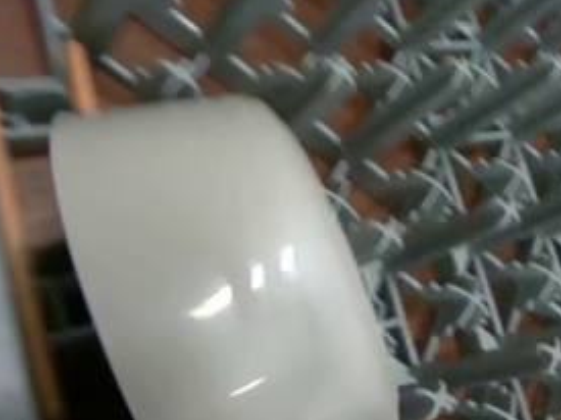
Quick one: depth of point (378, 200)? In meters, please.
Somewhere near 0.313 m.
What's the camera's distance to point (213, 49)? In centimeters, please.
Looks like 29.3 cm.
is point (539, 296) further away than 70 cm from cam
no
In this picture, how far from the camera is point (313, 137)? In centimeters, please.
It's roughly 30.6 cm from the lens.
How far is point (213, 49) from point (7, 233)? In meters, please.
My estimate is 0.132 m.
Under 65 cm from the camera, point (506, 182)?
yes
